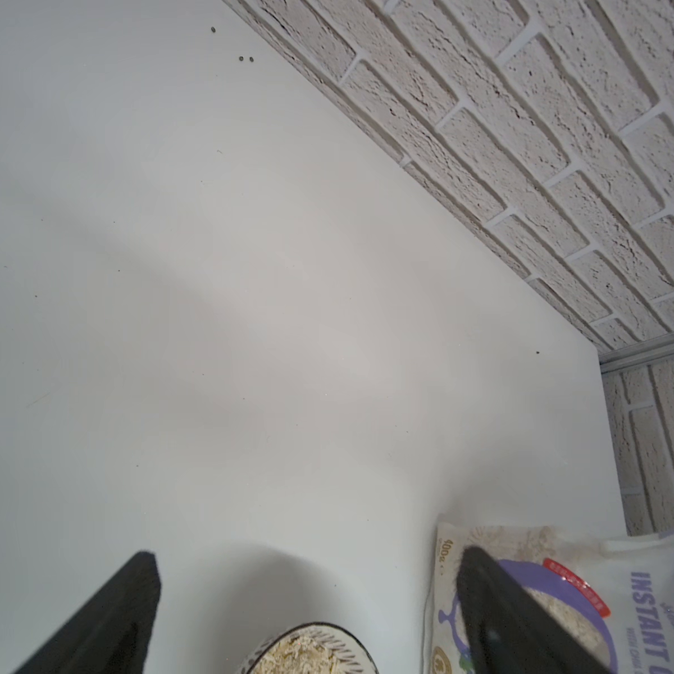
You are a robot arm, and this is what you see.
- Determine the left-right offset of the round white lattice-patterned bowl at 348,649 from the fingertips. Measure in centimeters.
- 2.2cm right
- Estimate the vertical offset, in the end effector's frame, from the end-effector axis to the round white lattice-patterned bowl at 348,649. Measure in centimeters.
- 17.6cm down
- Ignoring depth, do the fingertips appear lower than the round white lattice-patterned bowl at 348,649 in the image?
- no
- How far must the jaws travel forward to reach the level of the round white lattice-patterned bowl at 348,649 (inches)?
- 2.6in
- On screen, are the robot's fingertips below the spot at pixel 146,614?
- no
